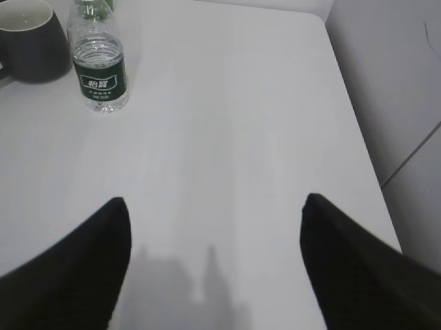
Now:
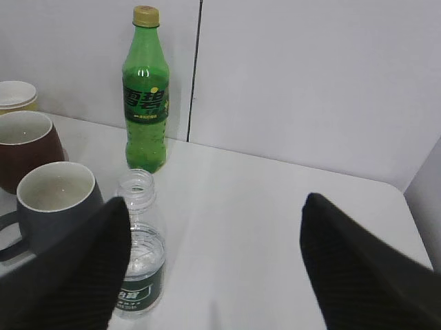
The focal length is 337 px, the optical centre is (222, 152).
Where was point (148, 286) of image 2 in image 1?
[114, 76]
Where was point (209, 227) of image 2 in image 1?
[161, 56]
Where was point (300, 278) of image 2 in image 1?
[235, 82]
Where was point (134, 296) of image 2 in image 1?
[104, 85]
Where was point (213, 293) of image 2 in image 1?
[169, 95]
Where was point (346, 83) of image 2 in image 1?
out of view
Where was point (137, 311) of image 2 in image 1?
[110, 101]
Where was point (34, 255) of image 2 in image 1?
[17, 82]
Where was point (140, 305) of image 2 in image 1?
[111, 95]
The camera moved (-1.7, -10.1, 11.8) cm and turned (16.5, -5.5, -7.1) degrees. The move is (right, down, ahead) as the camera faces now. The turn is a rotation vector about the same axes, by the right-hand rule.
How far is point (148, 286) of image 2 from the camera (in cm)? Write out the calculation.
In image 1: (114, 76)
Lens distortion: small
Without the rotation = (114, 76) rotated by (-16.5, 5.5, 7.1) degrees = (155, 165)
Shift in y = 165 - 286 = -121 px
Pixels from centre = 165 - 152 = 13 px
Depth = (focal length × move down - pixels from centre × move ahead) / shift = (337 × (-10.1) - 13 × 11.8) / (-121) = (-3403.7 - 153.4) / (-121) = -3557.1 / (-121) = 29.4 cm
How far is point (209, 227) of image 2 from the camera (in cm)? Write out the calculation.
In image 1: (161, 56)
Lens distortion: small
Without the rotation = (161, 56) rotated by (-16.5, 5.5, 7.1) degrees = (202, 151)
Shift in y = 151 - 227 = -76 px
Pixels from centre = 151 - 152 = -1 px
Depth = (focal length × move down - pixels from centre × move ahead) / shift = (337 × (-10.1) - (-1) × 11.8) / (-76) = (-3403.7 - (-11.8)) / (-76) = -3391.9 / (-76) = 44.6 cm
